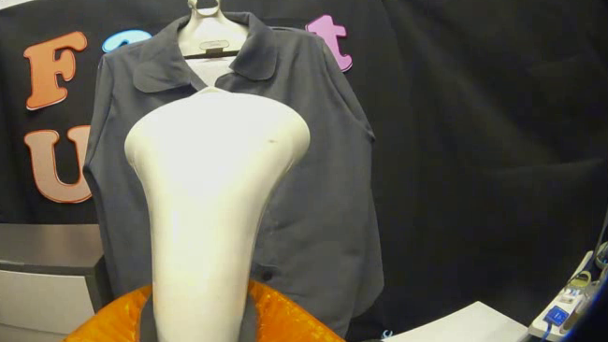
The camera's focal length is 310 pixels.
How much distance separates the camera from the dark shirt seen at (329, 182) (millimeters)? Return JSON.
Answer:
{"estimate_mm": 474}
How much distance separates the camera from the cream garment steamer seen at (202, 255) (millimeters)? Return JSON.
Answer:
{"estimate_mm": 103}
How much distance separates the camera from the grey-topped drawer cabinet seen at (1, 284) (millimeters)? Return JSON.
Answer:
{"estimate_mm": 282}
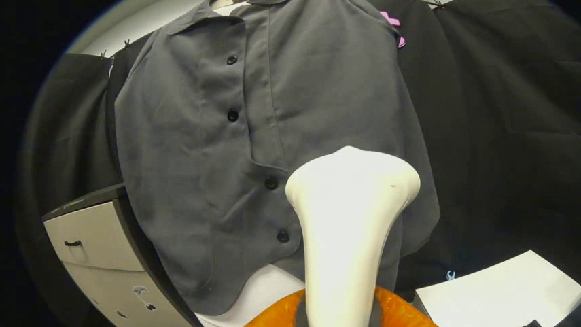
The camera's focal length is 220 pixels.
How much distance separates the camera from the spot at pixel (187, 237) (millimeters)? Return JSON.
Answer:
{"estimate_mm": 272}
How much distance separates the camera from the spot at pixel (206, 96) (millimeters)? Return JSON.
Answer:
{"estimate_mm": 281}
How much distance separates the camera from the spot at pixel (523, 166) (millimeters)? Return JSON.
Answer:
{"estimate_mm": 523}
